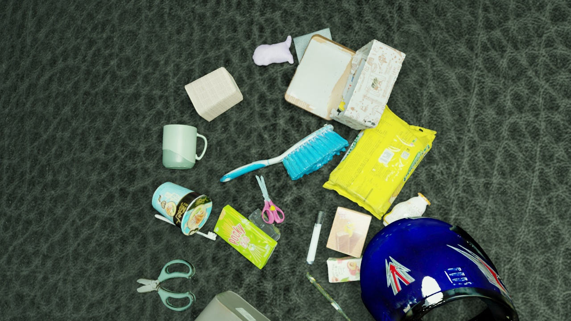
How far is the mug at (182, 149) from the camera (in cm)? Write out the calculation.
Endpoints: (162, 146), (207, 146)
Real size: about 11.7 cm
Apparent size = 207 - 162 = 45 px
Focal length: about 410 px
Distance from the camera = focal length * real size / apparent size = 410 * 11.7 / 45 = 106.6 cm
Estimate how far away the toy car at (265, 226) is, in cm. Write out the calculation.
Endpoints: (252, 212), (279, 239)
Real size: about 9.3 cm
Apparent size = sqrt((279 - 252)^2 + (239 - 212)^2) = 38 px
Distance from the camera = focal length * real size / apparent size = 410 * 9.3 / 38 = 100.3 cm
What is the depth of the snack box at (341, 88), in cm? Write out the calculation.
Endpoints: (356, 52), (328, 116)
Real size: about 16.9 cm
Apparent size = sqrt((356 - 328)^2 + (116 - 52)^2) = 70 px
Distance from the camera = focal length * real size / apparent size = 410 * 16.9 / 70 = 99.0 cm
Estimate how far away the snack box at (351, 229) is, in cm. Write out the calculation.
Endpoints: (355, 210), (343, 253)
Real size: about 10.0 cm
Apparent size = sqrt((355 - 343)^2 + (253 - 210)^2) = 45 px
Distance from the camera = focal length * real size / apparent size = 410 * 10.0 / 45 = 91.1 cm
